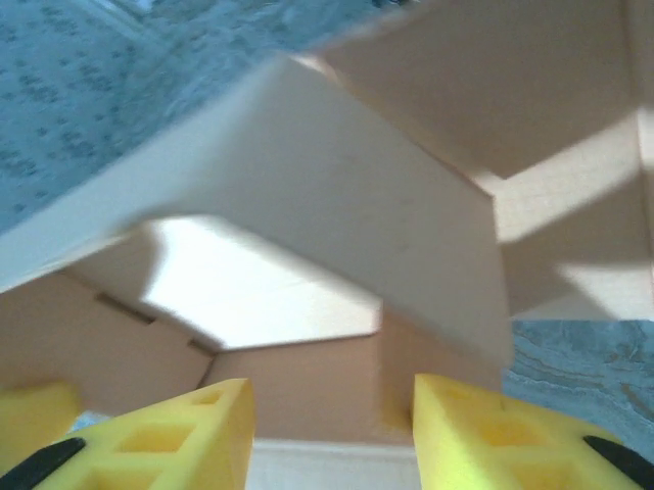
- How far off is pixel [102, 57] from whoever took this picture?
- ~64.0 centimetres
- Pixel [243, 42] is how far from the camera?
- ~42.0 centimetres
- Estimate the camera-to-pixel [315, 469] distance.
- ~14.2 centimetres
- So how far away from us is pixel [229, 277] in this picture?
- ~13.1 centimetres
